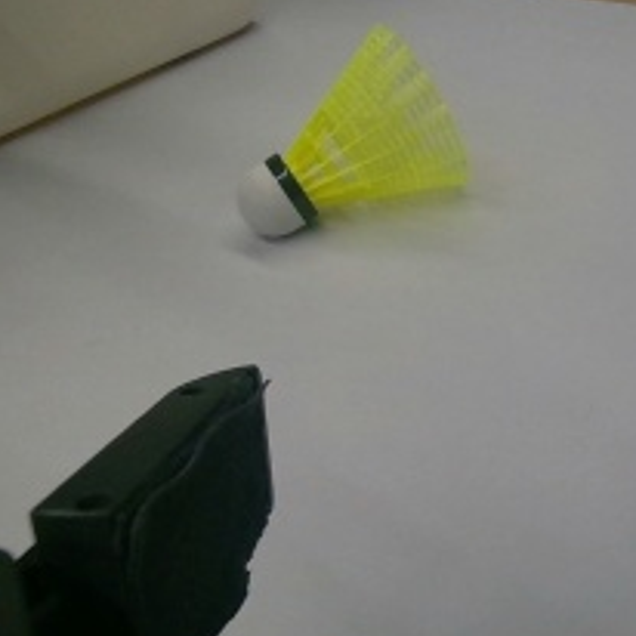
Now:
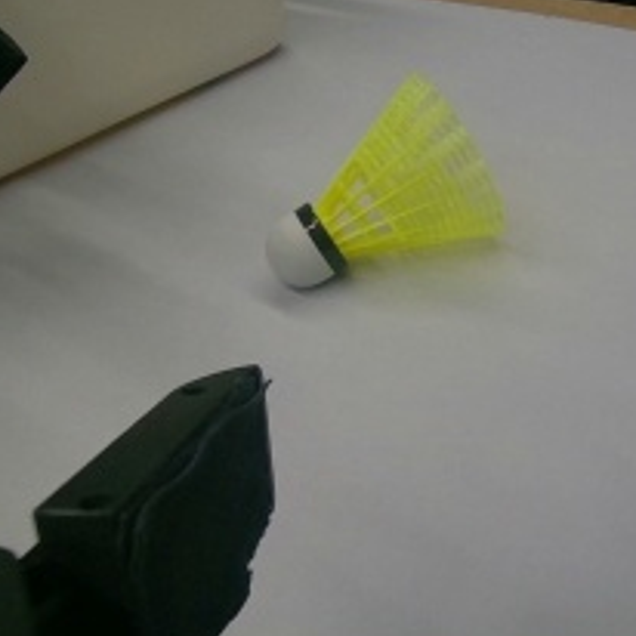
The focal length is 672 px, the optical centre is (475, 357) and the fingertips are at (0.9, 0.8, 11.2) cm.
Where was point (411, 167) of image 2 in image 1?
[376, 114]
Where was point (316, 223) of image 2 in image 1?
[286, 173]
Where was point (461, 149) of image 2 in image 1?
[424, 94]
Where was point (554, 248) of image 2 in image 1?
[519, 196]
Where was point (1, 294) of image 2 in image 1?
out of view
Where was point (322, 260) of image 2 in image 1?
[292, 209]
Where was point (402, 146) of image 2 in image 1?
[367, 93]
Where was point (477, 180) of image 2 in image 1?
[440, 124]
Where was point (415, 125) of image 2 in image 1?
[379, 71]
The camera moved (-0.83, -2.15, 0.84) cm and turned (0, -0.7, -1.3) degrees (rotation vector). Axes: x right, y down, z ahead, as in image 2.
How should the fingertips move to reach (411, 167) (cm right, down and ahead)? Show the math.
Same point in image 1: (376, 114)
Lens distortion: small
Corrected for the turn = (376, 114) rotated by (0, 0.7, 1.3) degrees = (390, 112)
Parallax in y = 112 - 167 = -55 px
Pixels from centre = 112 - 357 = -245 px
Depth = (focal length * move down - pixels from centre * move ahead) / parallax = (672 * (-2.15) - (-245) * 0.84) / (-55) = (-1444.8 - (-205.8)) / (-55) = -1239 / (-55) = 22.5 cm
Right of the camera = (x - centre x) * depth / focal length = (411 - 475) * 22.5 / 672 = -2.1 cm
Down from the camera = (y - centre y) * depth / focal length = (167 - 357) * 22.5 / 672 = -6.4 cm
From the fingertips = (right, down, depth) - fingertips = (-2.1, -6.4, 22.5) - (0.9, 0.8, 11.2) = (-3.0, -7.2, 11.3) cm
Between the fingers? no
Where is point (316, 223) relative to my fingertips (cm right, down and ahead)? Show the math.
Same point in image 1: (286, 173)
Lens distortion: small
Corrected for the turn = (286, 173) rotated by (0, 0.7, 1.3) degrees = (299, 169)
Parallax in y = 169 - 223 = -54 px
Pixels from centre = 169 - 357 = -188 px
Depth = (focal length * move down - pixels from centre * move ahead) / parallax = (672 * (-2.15) - (-188) * 0.84) / (-54) = (-1444.8 - (-157.92)) / (-54) = -1286.88 / (-54) = 23.8 cm
Right of the camera = (x - centre x) * depth / focal length = (316 - 475) * 23.8 / 672 = -5.6 cm
Down from the camera = (y - centre y) * depth / focal length = (223 - 357) * 23.8 / 672 = -4.7 cm
From the fingertips = (right, down, depth) - fingertips = (-5.6, -4.7, 23.8) - (0.9, 0.8, 11.2) = (-6.5, -5.5, 12.6) cm
Between the fingers? no
